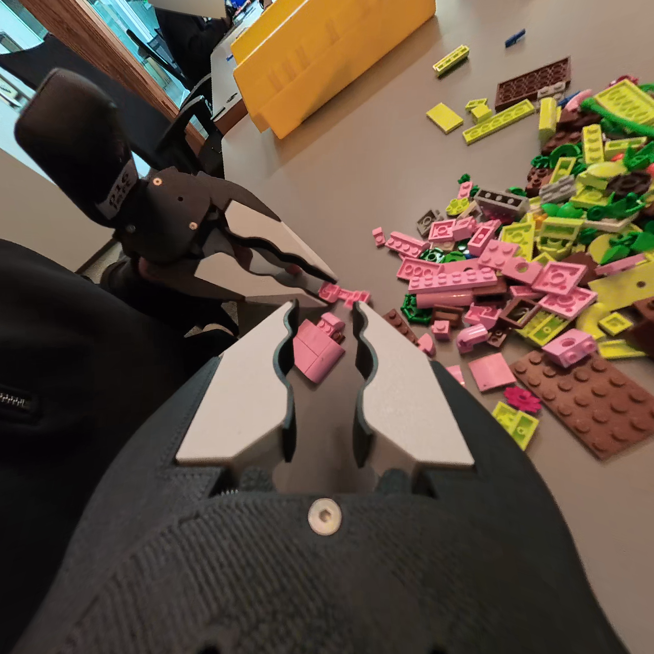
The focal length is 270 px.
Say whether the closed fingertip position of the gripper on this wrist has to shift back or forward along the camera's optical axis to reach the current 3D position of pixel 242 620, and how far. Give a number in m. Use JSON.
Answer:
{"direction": "back", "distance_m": 0.114}

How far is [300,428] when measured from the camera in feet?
0.62

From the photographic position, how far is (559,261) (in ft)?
0.50

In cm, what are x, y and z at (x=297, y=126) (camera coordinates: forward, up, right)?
(43.5, 31.8, -4.7)

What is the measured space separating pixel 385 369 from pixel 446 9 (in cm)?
53.0

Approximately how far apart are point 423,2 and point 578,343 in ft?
1.61

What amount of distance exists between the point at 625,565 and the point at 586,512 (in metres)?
0.02

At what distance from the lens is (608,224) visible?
5.39 inches

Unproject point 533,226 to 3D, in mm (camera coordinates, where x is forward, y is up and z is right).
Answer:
(155, 57, 117)

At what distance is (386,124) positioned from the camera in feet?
1.02

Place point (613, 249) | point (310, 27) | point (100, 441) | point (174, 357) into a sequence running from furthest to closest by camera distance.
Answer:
1. point (310, 27)
2. point (174, 357)
3. point (100, 441)
4. point (613, 249)

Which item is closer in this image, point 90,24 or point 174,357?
point 174,357

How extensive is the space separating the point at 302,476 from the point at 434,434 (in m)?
0.13

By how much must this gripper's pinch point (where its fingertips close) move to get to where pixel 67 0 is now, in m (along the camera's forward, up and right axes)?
(0.975, 1.327, -1.066)

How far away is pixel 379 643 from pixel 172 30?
2.57 m

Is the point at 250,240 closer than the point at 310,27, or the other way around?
the point at 250,240

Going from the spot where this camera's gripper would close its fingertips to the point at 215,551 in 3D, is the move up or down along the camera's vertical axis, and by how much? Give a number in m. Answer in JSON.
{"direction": "down", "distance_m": 0.052}

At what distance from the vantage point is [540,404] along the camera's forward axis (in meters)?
0.13

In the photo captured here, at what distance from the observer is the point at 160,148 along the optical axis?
92.2 cm

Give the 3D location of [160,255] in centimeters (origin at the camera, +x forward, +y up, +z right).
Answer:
(19.6, 5.1, -11.9)

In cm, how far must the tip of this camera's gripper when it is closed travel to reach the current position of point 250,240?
10.1

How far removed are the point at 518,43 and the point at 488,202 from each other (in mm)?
217

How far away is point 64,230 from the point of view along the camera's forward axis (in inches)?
123.76

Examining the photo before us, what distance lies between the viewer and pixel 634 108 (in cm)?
16.3

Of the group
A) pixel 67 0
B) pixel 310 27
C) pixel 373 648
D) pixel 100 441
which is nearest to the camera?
pixel 373 648

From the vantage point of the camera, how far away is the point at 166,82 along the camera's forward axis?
4.96m

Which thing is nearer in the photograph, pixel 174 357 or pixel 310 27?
pixel 174 357
